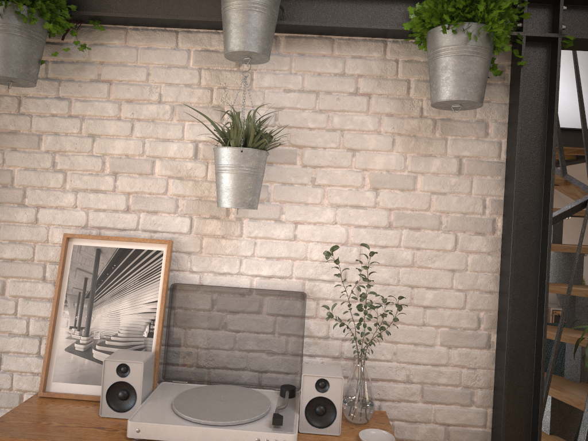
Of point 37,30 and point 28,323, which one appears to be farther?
point 28,323

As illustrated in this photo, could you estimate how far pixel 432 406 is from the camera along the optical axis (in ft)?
6.21

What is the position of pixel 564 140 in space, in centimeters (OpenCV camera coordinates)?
(227, -49, 427)

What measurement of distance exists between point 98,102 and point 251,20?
2.33 feet

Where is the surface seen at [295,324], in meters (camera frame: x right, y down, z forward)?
(0.01, 0.47, 1.90)

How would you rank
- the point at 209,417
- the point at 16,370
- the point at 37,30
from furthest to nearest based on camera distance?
the point at 16,370 > the point at 37,30 > the point at 209,417

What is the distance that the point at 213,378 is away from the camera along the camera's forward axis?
74.2 inches

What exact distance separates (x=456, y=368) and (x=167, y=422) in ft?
3.44

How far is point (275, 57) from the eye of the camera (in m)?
1.94

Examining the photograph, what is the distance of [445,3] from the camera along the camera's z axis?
5.26 ft

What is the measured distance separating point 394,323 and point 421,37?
1.04m

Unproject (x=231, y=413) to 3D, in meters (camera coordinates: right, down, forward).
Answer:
(-0.20, 0.67, 1.59)

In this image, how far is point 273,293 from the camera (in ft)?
6.28

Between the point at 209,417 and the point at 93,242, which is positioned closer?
the point at 209,417

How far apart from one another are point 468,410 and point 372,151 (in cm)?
102

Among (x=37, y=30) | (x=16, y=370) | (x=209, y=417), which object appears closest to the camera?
(x=209, y=417)

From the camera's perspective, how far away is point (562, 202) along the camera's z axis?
257 inches

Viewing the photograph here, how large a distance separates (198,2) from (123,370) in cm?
134

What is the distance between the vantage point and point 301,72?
1940mm

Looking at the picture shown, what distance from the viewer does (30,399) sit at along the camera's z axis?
5.82 feet

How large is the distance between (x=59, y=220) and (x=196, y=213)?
1.75 ft

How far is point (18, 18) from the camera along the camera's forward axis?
1722 millimetres

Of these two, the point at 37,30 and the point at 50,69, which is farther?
the point at 50,69
